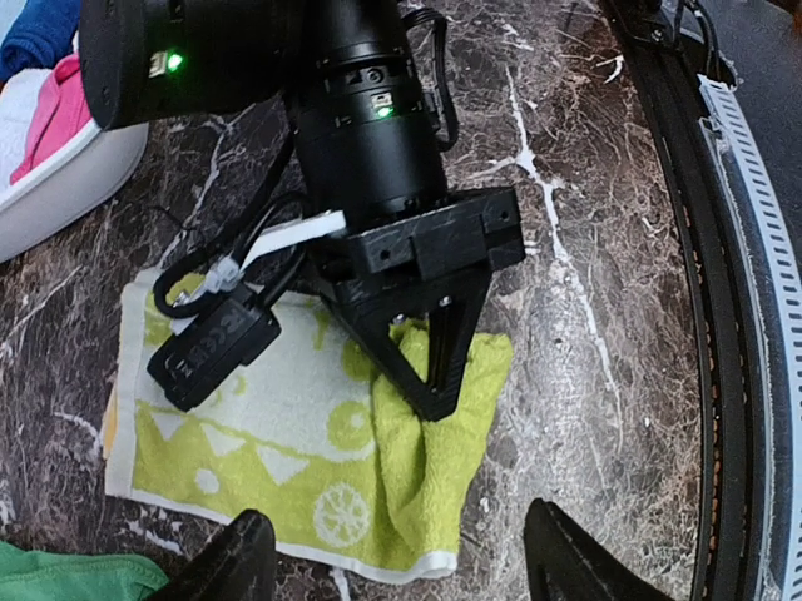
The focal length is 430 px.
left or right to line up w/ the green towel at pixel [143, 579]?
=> left
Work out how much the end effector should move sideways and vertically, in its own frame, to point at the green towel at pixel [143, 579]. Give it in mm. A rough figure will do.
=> left 132 millimeters / down 113 millimeters
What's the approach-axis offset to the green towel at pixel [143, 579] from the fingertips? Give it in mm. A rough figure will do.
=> 30 millimeters
